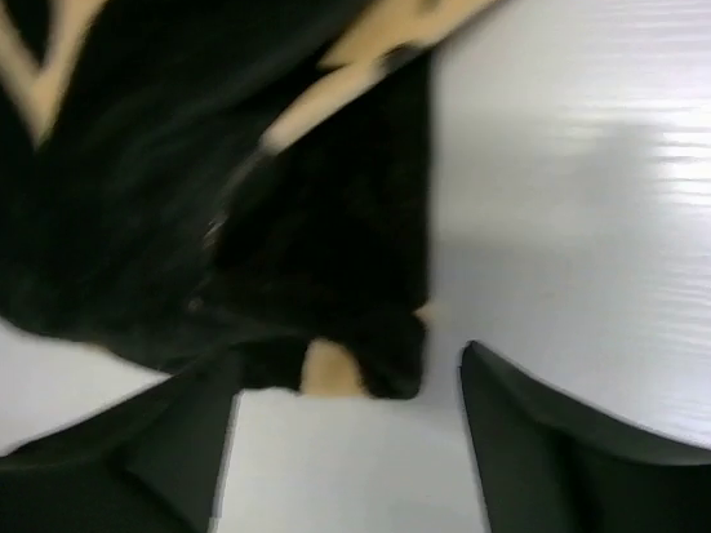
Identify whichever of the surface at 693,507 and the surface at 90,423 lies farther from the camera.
surface at 90,423

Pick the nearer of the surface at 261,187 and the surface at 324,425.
surface at 261,187

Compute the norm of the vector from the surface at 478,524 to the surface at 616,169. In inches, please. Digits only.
6.9

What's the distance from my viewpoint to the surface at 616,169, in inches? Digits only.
7.6

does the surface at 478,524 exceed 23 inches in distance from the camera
No

